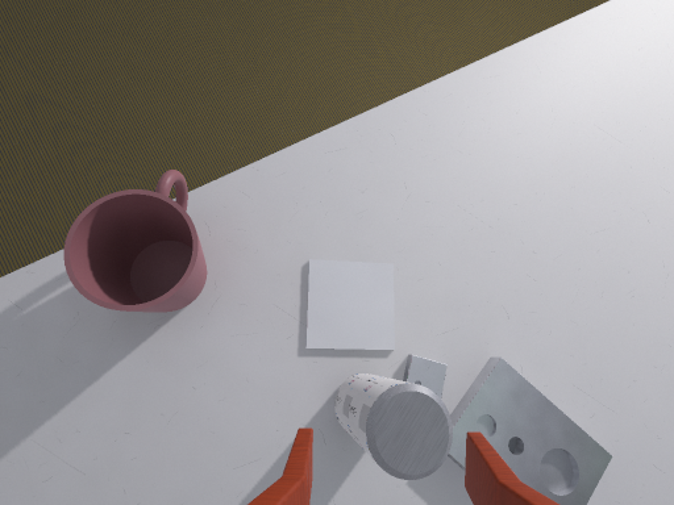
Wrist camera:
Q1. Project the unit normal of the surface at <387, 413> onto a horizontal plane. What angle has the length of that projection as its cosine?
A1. around 89 deg

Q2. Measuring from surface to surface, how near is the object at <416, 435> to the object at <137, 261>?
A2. around 142 mm

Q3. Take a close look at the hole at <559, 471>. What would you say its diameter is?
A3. around 38 mm

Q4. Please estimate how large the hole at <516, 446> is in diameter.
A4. around 15 mm

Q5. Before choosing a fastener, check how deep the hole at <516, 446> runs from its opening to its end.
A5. around 11 mm

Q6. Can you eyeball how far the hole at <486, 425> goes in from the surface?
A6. around 5 mm

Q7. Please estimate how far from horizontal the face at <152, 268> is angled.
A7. around 0 deg

